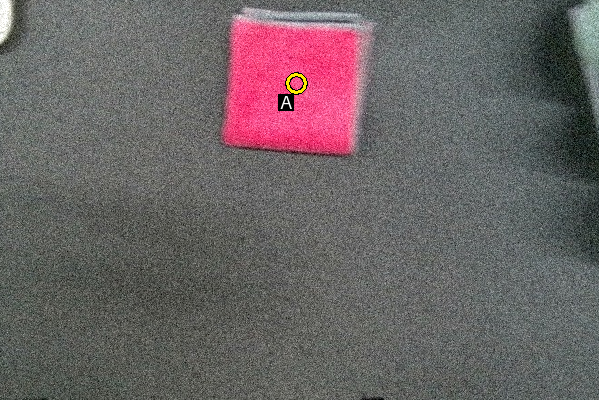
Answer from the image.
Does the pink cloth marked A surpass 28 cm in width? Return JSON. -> {"value": false}
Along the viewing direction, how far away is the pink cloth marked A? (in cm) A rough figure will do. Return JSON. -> {"value_cm": 47}
